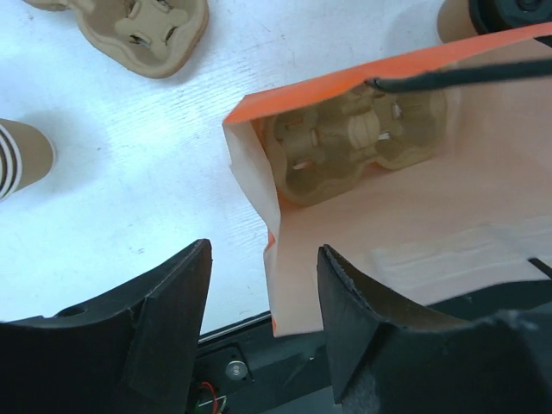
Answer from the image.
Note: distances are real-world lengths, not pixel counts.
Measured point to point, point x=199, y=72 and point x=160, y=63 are 0.062 metres apart.
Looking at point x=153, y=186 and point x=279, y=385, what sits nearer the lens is point x=153, y=186.
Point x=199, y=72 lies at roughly 0.381 metres from the camera.
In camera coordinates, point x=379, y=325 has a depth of 0.063 metres.
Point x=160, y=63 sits 0.326 metres from the camera.
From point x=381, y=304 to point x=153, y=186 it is 0.369 metres.
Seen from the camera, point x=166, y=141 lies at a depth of 0.394 metres.
